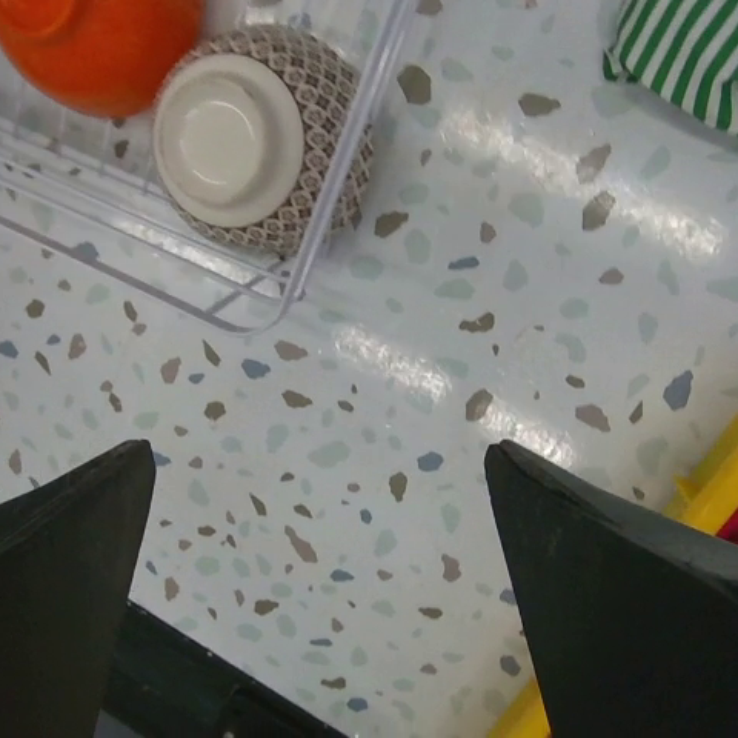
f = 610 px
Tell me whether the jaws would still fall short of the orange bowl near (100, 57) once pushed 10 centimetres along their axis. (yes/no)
yes
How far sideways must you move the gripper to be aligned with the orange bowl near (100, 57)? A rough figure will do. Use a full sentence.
Measured left/right from the fingertips, the orange bowl near (100, 57) sits 0.10 metres to the left.
